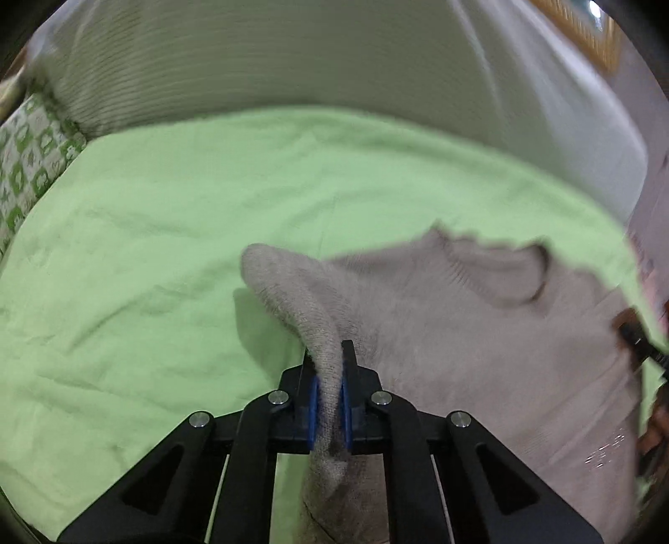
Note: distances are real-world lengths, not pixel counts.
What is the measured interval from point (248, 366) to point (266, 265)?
0.059m

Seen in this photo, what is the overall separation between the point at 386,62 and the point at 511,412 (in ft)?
1.160

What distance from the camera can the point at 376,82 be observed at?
22.8 centimetres

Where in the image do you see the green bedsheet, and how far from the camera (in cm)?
(146,251), 16.6 cm

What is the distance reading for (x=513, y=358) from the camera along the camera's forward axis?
0.512ft

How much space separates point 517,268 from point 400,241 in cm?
12.8

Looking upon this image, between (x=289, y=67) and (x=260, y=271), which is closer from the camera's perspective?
(x=260, y=271)

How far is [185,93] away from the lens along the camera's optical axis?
0.740 feet

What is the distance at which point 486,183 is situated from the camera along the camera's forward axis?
249mm

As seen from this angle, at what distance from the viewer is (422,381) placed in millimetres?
142

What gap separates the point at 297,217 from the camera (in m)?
0.192

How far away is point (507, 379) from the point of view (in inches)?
5.80

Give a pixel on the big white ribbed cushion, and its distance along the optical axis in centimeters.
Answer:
(293, 63), 22.1 centimeters

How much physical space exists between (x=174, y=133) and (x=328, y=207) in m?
0.216

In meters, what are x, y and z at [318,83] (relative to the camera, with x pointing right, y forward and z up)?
(-0.013, 0.240, 0.231)

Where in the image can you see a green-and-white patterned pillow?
[29, 168]

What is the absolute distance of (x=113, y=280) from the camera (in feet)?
0.480

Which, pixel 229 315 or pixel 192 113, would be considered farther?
pixel 192 113

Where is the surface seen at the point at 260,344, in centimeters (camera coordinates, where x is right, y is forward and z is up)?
(-4.1, 14.5, -3.9)

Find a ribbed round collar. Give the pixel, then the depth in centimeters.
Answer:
[514,276], 19.5 centimeters

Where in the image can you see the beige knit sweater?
(481,335)
